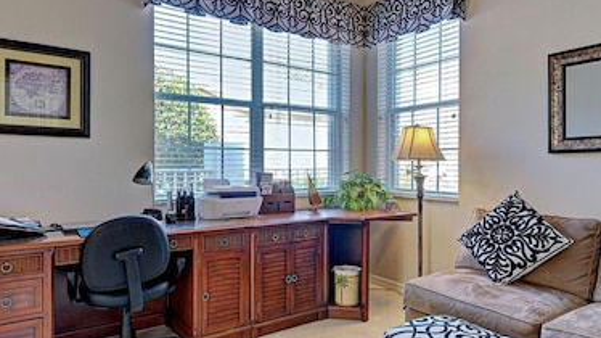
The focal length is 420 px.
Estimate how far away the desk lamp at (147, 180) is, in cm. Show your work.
Edges: (147, 161), (160, 221)
True size ~ 38.7 cm
Size in the image = sqrt((160 - 147)**2 + (221 - 161)**2) = 61 px
Depth = focal length * true size / size in the image = 420 * 38.7 / 61 = 266.5 cm
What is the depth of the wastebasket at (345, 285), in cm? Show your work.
Edges: (346, 265), (346, 307)
True size ~ 31.9 cm
Size in the image = 307 - 265 = 42 px
Depth = focal length * true size / size in the image = 420 * 31.9 / 42 = 319.0 cm
